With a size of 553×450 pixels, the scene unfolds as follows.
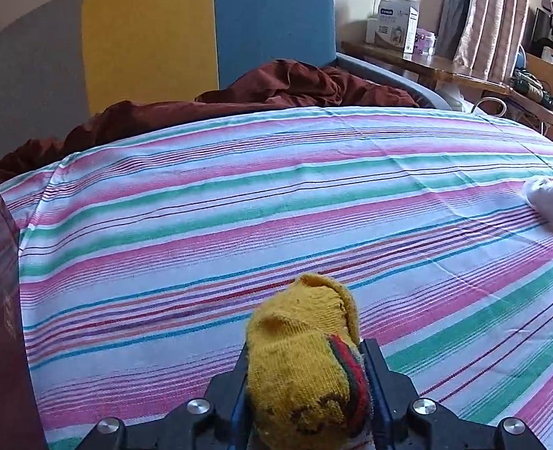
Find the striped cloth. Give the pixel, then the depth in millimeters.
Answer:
(261, 198), 237 millimeters

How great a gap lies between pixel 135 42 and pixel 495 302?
0.94 metres

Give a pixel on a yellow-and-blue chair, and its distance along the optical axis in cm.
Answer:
(210, 27), 72.5 cm

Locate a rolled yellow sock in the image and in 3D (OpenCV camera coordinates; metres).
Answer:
[300, 332], at (0.007, 0.033, 0.091)

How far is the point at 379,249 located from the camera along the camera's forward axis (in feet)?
0.64

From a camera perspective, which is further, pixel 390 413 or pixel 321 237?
pixel 321 237

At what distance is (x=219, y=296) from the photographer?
16.3 cm

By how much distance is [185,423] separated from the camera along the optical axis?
63 mm

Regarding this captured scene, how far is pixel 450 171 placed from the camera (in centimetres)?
28.9

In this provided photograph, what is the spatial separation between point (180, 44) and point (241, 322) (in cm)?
84.2

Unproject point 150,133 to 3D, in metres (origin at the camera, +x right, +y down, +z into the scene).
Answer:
(-0.157, -0.117, 0.348)

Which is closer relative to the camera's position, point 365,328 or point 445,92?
point 365,328

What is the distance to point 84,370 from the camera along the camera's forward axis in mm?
122

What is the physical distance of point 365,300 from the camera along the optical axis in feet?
0.53

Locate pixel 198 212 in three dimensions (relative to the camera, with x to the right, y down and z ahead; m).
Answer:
(-0.057, -0.010, 0.222)

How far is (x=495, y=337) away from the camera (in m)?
0.14

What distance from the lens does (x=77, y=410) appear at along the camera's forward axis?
0.10 meters

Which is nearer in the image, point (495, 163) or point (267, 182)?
point (267, 182)

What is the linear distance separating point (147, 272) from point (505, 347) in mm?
219

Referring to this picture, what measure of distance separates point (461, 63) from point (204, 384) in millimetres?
1710
